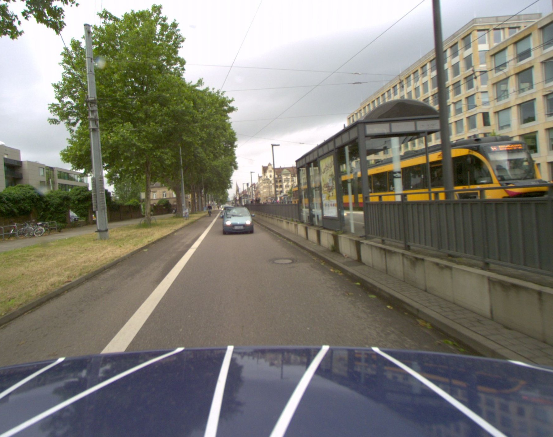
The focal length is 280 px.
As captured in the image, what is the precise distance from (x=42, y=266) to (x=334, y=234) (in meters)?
8.69

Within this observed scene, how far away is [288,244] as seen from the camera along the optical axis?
36.8ft

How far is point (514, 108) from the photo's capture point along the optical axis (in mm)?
39235

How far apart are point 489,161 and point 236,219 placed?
450 inches

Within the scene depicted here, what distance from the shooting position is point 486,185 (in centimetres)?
1350

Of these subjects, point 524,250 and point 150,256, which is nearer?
point 524,250

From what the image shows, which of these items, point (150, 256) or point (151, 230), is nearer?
point (150, 256)

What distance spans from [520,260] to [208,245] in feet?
31.9

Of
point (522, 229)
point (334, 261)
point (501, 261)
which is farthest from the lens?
point (334, 261)

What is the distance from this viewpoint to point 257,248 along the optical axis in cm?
1029

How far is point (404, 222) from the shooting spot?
16.4 feet

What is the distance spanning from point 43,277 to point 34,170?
82298mm

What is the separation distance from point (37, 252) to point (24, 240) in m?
7.93

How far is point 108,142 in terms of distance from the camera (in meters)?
14.6

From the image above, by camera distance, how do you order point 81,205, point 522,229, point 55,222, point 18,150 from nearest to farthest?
1. point 522,229
2. point 55,222
3. point 81,205
4. point 18,150

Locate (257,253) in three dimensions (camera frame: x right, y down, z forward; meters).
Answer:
(-0.71, 1.13, 9.12)

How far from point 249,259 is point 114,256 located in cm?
454

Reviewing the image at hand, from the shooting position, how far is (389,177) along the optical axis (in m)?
20.0

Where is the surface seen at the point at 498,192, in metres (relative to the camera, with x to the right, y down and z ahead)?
(8.86, -1.11, 13.18)

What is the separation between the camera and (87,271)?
21.7 feet

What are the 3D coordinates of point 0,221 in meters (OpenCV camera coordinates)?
(-18.48, 0.26, 16.06)

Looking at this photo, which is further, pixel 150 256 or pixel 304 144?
pixel 304 144

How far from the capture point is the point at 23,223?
59.7 feet
